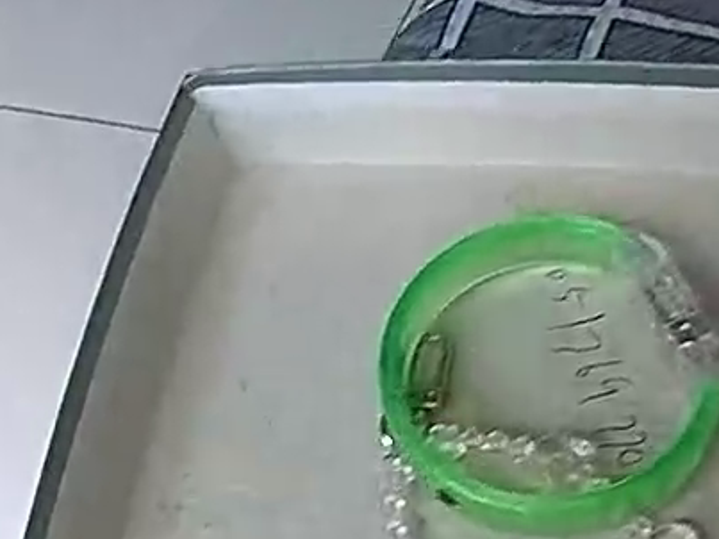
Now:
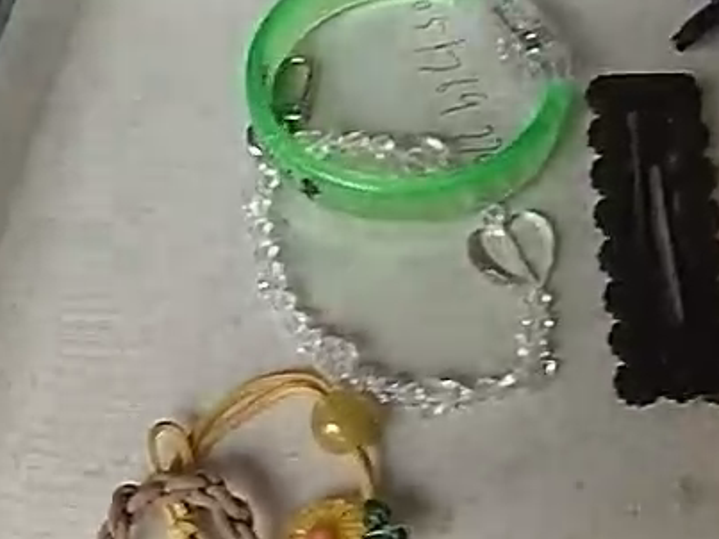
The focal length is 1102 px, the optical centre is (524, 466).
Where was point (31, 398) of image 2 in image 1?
out of view
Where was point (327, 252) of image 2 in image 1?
out of view
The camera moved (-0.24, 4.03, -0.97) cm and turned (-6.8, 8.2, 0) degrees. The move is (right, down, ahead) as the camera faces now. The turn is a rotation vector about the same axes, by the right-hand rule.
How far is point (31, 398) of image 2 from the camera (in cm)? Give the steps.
Same point in image 1: out of view, so can't triangulate
Depth: about 23.7 cm
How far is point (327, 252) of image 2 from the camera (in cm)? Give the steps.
Same point in image 1: out of view, so can't triangulate
Depth: about 24.3 cm
